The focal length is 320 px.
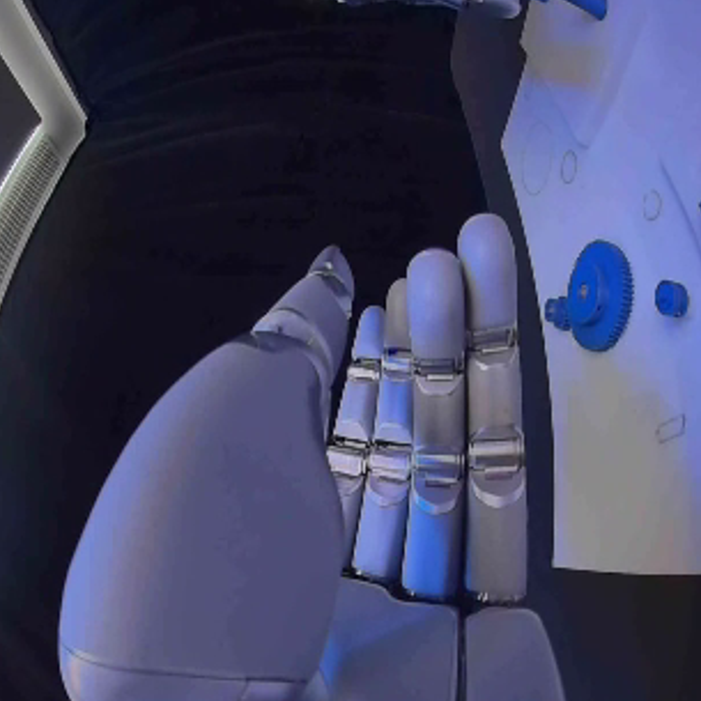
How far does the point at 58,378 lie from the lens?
0.67m

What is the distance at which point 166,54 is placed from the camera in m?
1.03

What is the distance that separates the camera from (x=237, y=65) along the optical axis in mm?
1018

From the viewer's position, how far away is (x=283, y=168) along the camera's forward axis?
83.3 centimetres

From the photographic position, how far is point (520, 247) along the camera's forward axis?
0.32 meters

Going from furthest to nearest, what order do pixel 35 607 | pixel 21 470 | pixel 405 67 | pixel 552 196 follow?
pixel 405 67
pixel 21 470
pixel 35 607
pixel 552 196

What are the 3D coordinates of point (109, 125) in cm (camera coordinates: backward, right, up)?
(-104.7, -108.1, 90.7)

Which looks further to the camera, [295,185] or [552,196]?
[295,185]

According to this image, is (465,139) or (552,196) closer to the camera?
(552,196)

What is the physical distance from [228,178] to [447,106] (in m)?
0.71

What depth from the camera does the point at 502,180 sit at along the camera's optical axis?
36.8 cm

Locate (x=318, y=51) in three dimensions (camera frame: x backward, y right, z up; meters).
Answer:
(-1.012, -0.081, 0.929)

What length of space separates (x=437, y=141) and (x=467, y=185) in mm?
163

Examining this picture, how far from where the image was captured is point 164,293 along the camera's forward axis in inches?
28.68

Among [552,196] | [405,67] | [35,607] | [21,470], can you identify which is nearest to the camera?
[552,196]

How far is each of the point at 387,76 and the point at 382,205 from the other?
0.50 meters

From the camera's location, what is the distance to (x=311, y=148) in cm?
85.4

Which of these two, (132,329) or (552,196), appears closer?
(552,196)

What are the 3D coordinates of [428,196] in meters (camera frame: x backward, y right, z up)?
(-0.788, 0.212, 0.324)

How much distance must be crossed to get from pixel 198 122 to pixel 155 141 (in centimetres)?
19.2

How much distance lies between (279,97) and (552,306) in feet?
3.47

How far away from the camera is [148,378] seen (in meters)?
0.66

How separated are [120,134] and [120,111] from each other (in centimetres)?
18.8
